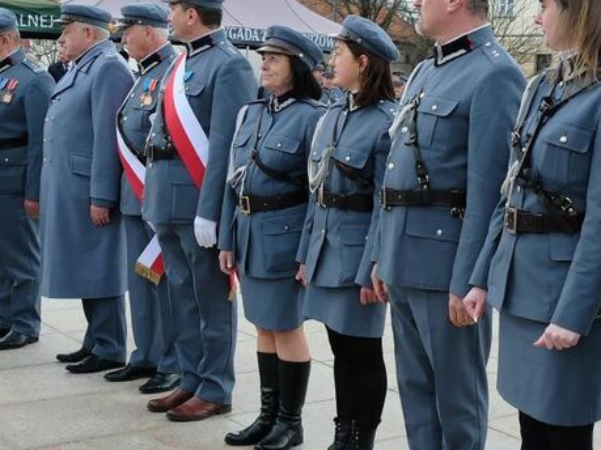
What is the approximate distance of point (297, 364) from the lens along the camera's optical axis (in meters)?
4.97

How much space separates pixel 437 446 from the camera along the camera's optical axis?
162 inches

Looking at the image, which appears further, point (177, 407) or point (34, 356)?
point (34, 356)

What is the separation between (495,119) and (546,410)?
1027 mm

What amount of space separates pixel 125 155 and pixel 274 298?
5.17ft

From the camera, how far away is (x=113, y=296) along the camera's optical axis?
6395mm

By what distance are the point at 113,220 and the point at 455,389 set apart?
3.03 meters

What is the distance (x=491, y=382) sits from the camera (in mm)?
6315

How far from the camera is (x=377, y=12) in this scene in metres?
38.3

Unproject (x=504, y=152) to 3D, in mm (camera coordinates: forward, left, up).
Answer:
(3674, -698, 248)

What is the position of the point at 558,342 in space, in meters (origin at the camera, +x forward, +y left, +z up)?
(3.06, -0.74, -0.34)

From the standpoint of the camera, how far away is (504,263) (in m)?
3.35

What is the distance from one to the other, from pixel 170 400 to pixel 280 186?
142cm

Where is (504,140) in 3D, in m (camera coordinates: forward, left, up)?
(3.67, -0.70, 0.29)

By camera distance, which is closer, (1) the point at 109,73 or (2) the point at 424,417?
(2) the point at 424,417

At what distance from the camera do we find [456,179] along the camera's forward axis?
3.81 metres

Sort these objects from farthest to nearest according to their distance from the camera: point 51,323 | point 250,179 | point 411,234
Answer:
point 51,323 > point 250,179 > point 411,234

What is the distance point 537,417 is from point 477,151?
94cm

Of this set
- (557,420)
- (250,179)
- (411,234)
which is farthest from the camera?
(250,179)

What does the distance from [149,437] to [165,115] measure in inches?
62.0

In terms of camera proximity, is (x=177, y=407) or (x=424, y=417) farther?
(x=177, y=407)

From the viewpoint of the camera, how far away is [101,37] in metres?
6.56

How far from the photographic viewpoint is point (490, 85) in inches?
145
